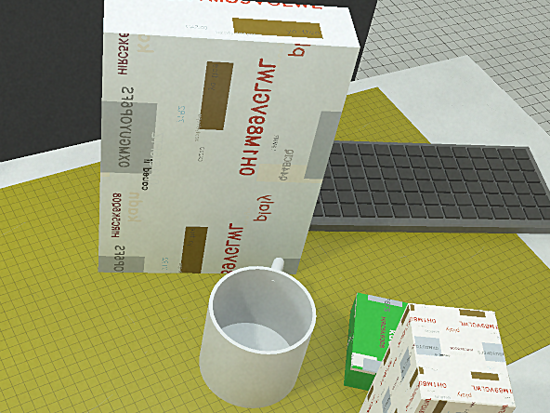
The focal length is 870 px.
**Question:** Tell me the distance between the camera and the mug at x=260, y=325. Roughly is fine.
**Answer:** 32 in

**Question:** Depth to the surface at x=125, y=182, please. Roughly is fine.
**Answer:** 29 in

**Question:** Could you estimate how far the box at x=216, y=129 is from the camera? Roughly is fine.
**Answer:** 28 in

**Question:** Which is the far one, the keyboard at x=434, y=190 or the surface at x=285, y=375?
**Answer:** The keyboard at x=434, y=190

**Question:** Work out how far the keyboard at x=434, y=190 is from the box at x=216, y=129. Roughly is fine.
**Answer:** 13 in

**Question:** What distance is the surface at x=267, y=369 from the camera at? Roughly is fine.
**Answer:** 28 in

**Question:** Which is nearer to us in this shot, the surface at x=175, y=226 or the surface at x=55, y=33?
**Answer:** The surface at x=175, y=226

